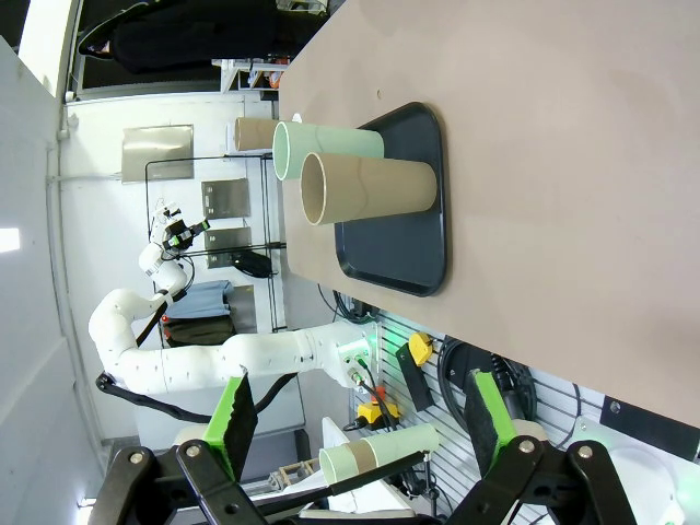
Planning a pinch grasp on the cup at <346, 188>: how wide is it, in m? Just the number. 0.070
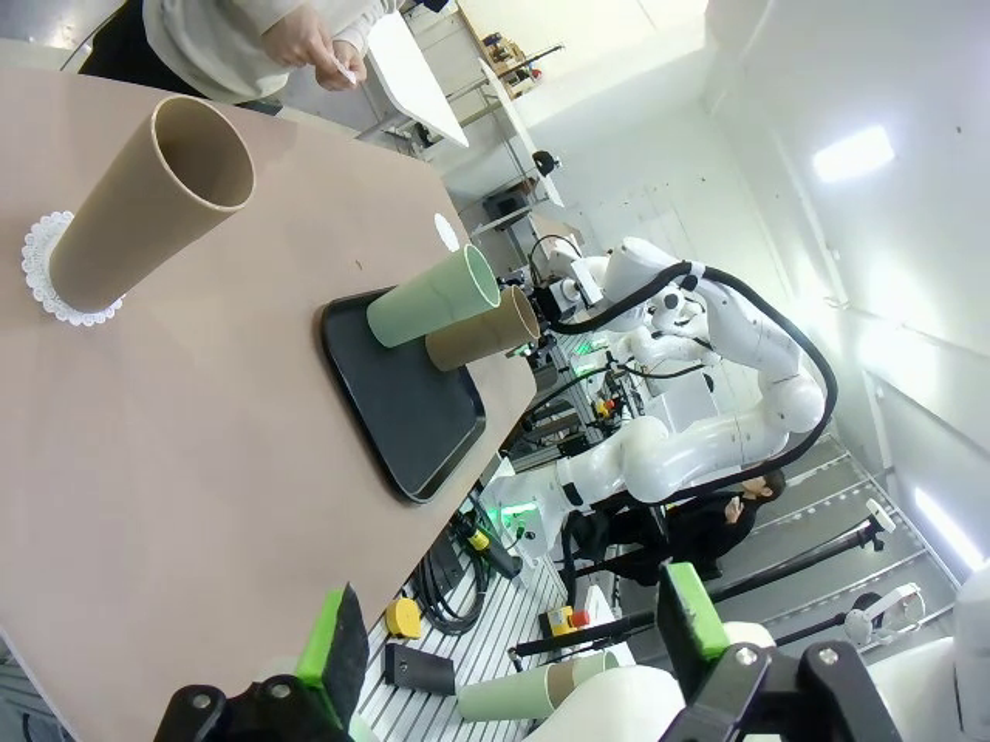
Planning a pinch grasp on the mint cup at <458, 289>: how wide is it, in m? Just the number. 0.070
